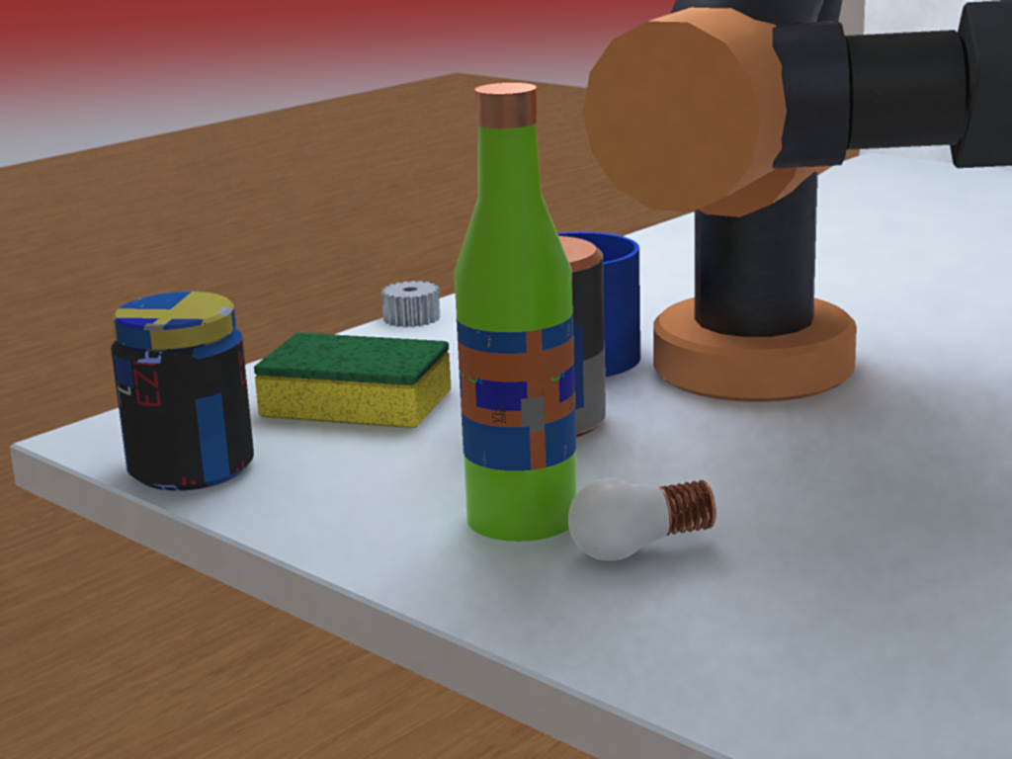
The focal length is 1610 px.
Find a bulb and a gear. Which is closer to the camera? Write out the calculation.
Bulb: at (636, 515), depth ≈ 79.3 cm
Gear: at (410, 303), depth ≈ 117.6 cm
Depths: 79.3 < 117.6
Closer: bulb
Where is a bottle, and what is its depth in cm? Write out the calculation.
Position in the image: (515, 335)
Edges: (503, 83), (525, 541)
Apparent span = √((525 − 503)² + (541 − 83)²) = 459 px
True span ≈ 23.5 cm
Distance = focal length × true span ÷ apparent span = 1610 × 23.5 ÷ 459 = 82.4 cm
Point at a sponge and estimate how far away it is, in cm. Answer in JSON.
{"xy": [353, 379], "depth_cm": 99.2}
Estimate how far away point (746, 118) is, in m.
0.817
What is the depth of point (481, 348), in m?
0.806
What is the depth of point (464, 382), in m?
0.824
